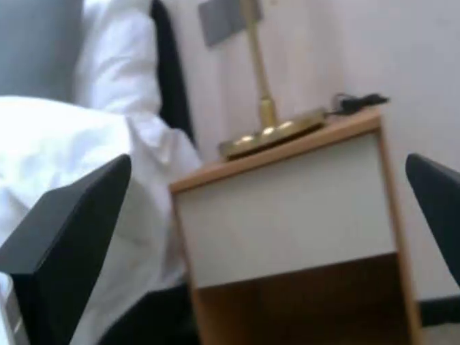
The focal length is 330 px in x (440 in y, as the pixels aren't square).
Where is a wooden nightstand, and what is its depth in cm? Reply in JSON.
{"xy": [292, 228], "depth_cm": 57.3}
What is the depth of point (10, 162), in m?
0.386
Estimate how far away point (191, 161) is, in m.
0.899
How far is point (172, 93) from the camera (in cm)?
94.6
